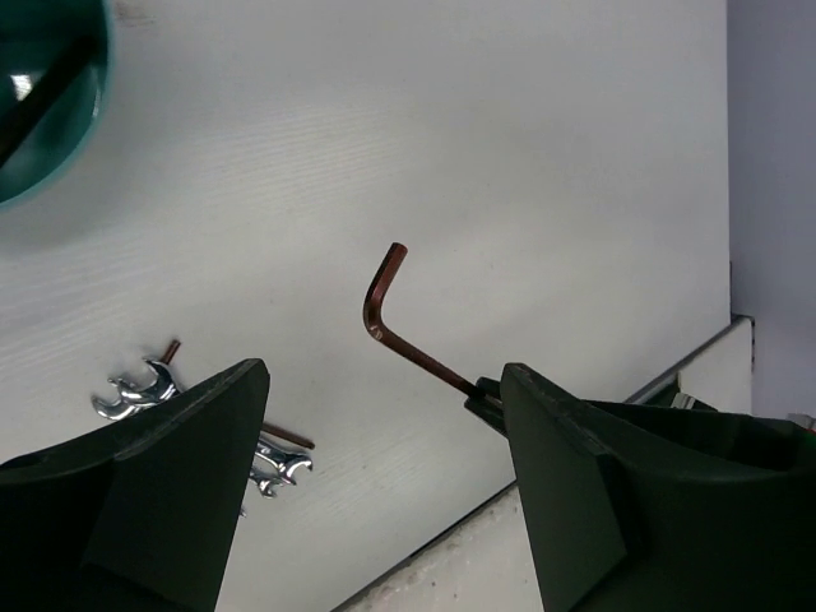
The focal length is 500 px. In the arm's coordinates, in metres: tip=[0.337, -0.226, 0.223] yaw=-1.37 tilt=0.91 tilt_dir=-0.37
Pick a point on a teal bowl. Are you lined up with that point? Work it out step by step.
Teal bowl: at (38, 28)
Spot straight below the gripper: (214, 299)
Offset right in the image ≈ -0.078 m
Offset up in the image ≈ 0.136 m
Image right, in the arm's axes = (cos(yaw), sin(yaw)) = (cos(-1.37), sin(-1.37)) = (0.199, -0.980)
Image up, in the arm's axes = (-sin(yaw), cos(yaw)) = (0.980, 0.199)
Move = offset right · image right + offset up · image up = -0.078 · (0.199, -0.980) + 0.136 · (0.980, 0.199) = (0.118, 0.104) m
Goal = tip + move = (0.337, -0.226) + (0.118, 0.104) = (0.455, -0.122) m
Distance to move = √(0.118² + 0.104²) = 0.157 m
Lined up (within 0.02 m)? 0.157 ≥ 0.02, so no
